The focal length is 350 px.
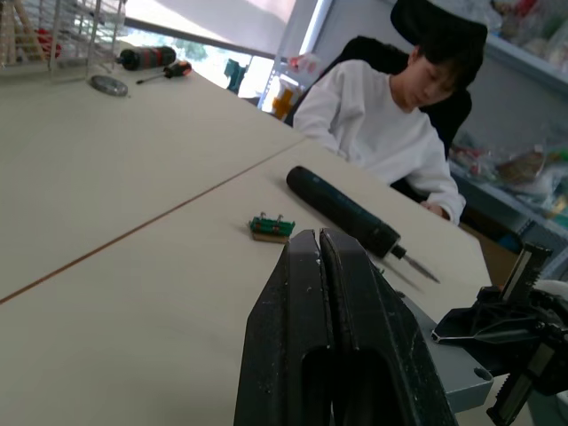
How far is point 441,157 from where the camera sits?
1.096m

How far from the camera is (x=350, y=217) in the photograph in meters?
0.440

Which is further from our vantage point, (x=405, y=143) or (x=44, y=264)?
(x=405, y=143)

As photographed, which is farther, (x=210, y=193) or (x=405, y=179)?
(x=405, y=179)

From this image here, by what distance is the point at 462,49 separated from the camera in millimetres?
840

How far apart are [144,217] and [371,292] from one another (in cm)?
27.3

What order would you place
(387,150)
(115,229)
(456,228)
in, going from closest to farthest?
(115,229)
(456,228)
(387,150)

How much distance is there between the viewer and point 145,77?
0.562 metres

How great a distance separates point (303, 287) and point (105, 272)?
217 mm

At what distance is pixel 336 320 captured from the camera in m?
0.064

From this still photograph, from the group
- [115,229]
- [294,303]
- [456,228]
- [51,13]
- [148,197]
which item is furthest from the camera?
[456,228]

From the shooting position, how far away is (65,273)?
0.226 meters

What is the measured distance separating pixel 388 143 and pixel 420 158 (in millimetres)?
117

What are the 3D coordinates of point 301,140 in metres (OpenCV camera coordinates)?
(0.034, -0.137, 0.679)

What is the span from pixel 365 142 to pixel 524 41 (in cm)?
78.5

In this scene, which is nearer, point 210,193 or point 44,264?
point 44,264

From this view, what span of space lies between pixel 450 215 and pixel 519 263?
0.865 m

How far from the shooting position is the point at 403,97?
0.978m

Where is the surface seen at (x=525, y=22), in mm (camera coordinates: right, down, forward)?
(870, -676, 1235)

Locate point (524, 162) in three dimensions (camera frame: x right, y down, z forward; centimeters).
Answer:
(96.0, -19.3, 137.4)

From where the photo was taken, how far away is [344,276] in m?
0.071

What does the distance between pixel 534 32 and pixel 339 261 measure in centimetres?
159.5

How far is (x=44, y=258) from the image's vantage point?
22.8cm
